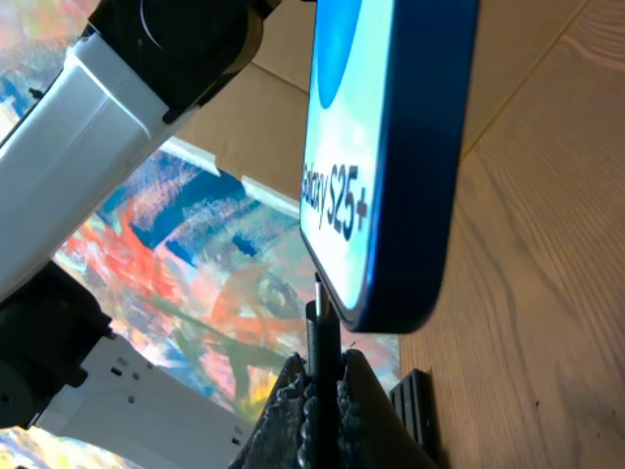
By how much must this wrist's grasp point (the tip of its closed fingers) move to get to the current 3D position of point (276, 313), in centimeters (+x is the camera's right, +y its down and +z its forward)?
(-8.9, 16.1, 95.8)

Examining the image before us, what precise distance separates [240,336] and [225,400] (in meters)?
0.28

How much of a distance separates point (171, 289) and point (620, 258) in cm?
94.8

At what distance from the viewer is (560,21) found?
620mm

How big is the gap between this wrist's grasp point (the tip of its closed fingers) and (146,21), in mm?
175

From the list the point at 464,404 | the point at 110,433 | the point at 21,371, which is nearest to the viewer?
the point at 21,371

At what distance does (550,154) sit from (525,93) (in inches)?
7.17

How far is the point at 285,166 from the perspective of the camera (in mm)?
820

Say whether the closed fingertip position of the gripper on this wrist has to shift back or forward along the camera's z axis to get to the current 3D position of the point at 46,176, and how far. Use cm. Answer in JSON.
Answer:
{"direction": "forward", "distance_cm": 12.5}

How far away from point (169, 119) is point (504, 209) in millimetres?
475

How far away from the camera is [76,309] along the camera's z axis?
0.995ft

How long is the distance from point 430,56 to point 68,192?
238 mm

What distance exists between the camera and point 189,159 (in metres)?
0.86

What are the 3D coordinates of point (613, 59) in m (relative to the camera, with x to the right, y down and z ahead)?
(0.350, -0.203, 0.483)

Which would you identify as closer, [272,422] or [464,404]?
[272,422]

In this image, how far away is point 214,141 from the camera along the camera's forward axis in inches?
32.24

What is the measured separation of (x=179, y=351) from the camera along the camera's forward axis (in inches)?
46.40

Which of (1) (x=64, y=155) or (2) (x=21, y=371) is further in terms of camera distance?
(2) (x=21, y=371)

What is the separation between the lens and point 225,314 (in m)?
1.08

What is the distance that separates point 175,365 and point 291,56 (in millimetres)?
915

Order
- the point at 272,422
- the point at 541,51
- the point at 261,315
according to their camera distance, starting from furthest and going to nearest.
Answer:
the point at 261,315 > the point at 541,51 > the point at 272,422

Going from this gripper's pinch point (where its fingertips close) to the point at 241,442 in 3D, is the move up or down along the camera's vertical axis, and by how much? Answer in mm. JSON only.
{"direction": "down", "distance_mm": 126}

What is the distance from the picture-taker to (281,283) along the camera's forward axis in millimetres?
1002

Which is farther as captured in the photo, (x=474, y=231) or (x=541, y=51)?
(x=541, y=51)

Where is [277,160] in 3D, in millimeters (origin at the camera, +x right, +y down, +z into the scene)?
(-66, -142, 816)

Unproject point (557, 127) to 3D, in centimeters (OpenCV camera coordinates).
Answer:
(30.9, -13.5, 52.6)

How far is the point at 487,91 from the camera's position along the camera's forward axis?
0.69m
